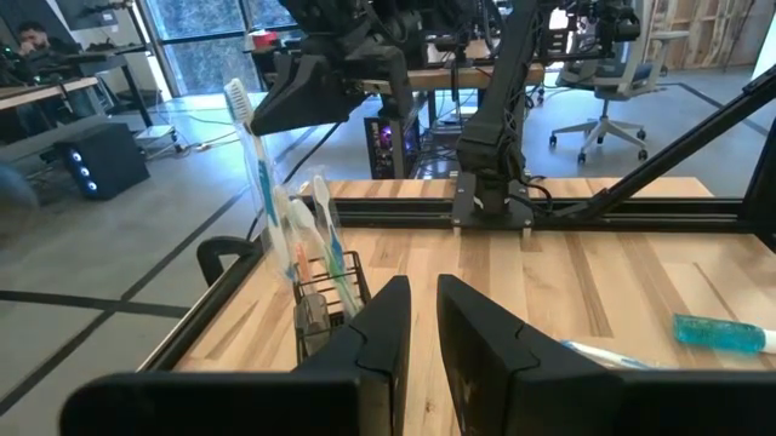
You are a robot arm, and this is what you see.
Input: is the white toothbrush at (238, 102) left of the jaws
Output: Yes
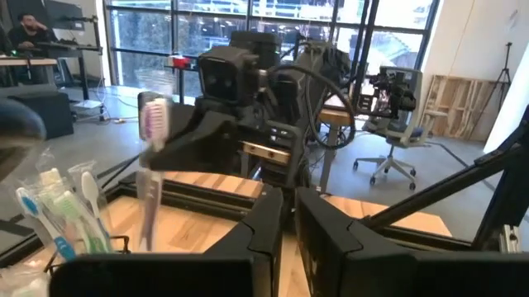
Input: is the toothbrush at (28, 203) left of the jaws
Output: Yes
